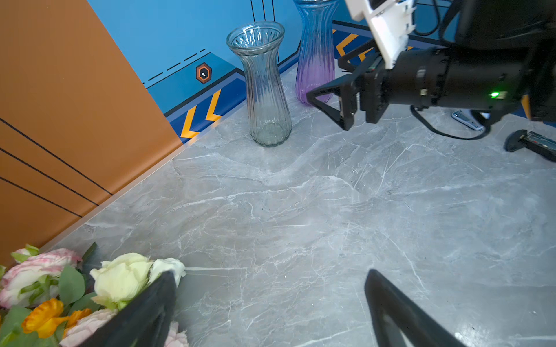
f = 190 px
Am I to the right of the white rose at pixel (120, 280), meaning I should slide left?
Yes
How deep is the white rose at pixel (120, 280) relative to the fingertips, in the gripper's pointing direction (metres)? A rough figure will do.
0.11 metres
